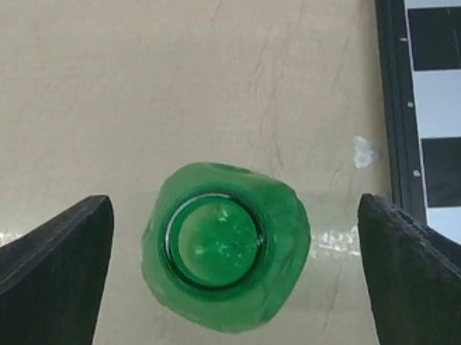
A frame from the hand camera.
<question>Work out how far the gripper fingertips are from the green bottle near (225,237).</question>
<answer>0.5in</answer>
